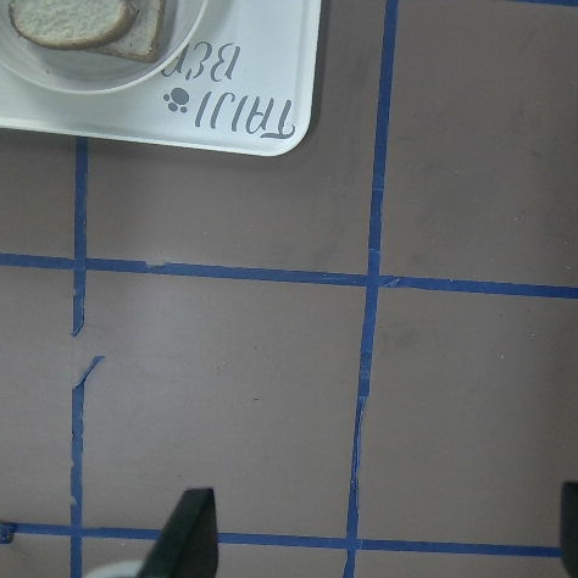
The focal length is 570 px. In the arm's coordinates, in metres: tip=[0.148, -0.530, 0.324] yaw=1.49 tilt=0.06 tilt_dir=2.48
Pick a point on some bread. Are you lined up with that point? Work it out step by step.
Bread: pixel (51, 23)
Where the gripper would land: (345, 337)
Gap right in the picture ≈ -0.211 m
Gap up in the picture ≈ 0.245 m
Picture right, in the arm's axes = (cos(yaw), sin(yaw)) = (cos(1.49), sin(1.49)) = (0.081, 0.997)
Picture up, in the arm's axes = (-sin(yaw), cos(yaw)) = (-0.997, 0.081)
Move = gap right × picture right + gap up × picture up = -0.211 × (0.081, 0.997) + 0.245 × (-0.997, 0.081) = (-0.261, -0.191) m
New position = tip + move = (0.148, -0.530) + (-0.261, -0.191) = (-0.113, -0.721) m
Distance to move = √((-0.261)² + (-0.191)²) = 0.323 m
Lined up (within 0.02 m)? 0.323 ≥ 0.02, so no
